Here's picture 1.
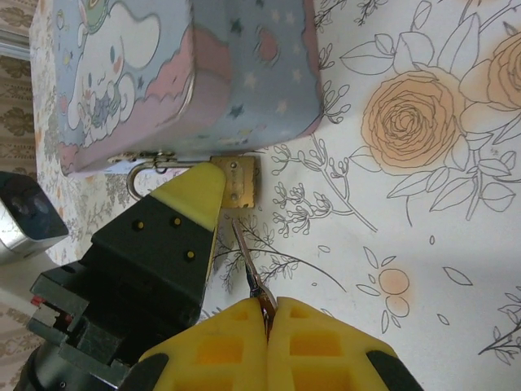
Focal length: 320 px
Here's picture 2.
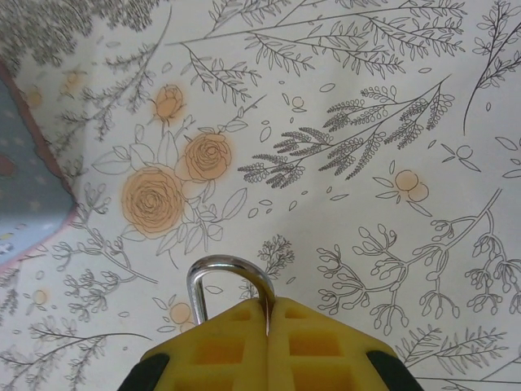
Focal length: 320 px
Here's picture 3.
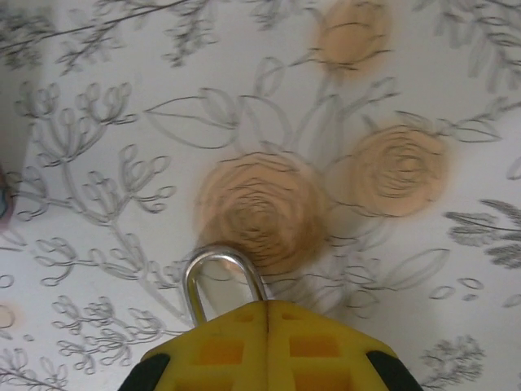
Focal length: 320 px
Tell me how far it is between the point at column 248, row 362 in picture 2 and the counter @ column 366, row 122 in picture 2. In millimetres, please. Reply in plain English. Around 133 mm.
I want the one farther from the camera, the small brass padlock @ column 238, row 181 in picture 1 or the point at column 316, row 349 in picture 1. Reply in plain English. The small brass padlock @ column 238, row 181 in picture 1, it's more distant.
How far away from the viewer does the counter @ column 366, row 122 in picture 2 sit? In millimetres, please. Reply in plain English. Approximately 160 mm.
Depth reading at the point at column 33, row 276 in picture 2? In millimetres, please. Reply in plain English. Somewhere near 196 mm.
